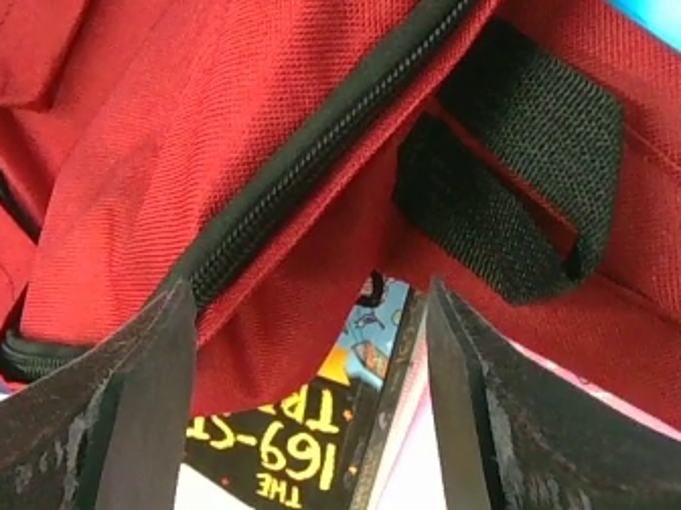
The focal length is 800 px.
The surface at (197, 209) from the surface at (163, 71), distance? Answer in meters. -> 0.098 metres
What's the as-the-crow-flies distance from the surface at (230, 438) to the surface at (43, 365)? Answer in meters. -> 0.098 metres
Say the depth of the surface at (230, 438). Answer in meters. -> 0.298 metres
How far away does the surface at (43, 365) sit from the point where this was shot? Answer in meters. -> 0.216 metres
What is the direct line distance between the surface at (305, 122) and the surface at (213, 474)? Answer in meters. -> 0.188 metres
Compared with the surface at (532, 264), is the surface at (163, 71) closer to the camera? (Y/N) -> N
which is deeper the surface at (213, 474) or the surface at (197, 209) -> The surface at (213, 474)
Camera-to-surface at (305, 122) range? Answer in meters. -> 0.157 metres
